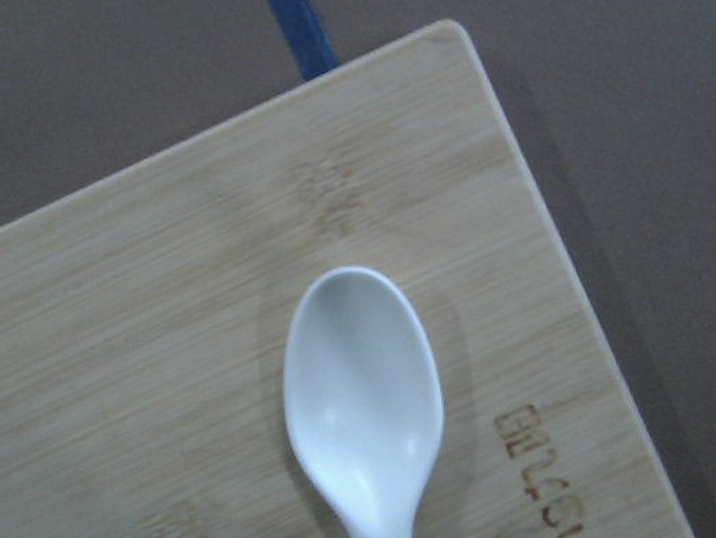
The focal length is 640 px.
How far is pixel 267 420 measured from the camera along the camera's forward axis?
0.493 ft

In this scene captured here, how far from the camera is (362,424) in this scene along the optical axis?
0.469ft

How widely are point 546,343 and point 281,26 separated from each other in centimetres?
10.4

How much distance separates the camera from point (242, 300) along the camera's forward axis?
150 mm

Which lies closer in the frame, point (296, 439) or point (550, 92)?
point (296, 439)

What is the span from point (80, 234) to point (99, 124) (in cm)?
3.3

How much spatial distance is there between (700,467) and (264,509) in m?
0.115

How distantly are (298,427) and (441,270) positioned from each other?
0.049m

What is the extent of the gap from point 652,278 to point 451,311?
58mm

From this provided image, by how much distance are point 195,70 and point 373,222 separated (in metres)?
0.062

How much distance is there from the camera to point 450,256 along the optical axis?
5.98 inches

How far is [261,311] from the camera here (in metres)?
0.150

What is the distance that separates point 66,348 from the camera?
0.487 feet

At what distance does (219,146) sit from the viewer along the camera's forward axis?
0.491ft

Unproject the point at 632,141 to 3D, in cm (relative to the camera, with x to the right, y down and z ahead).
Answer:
(7.2, -3.3, 17.0)

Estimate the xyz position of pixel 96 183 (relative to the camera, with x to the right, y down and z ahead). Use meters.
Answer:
(-0.061, -0.020, 0.149)

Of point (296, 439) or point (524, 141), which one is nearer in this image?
point (296, 439)

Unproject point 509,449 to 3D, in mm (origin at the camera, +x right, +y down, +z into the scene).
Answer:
(36, 43, 152)

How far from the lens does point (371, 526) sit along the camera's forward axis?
13.9 cm

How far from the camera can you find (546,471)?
0.152 metres
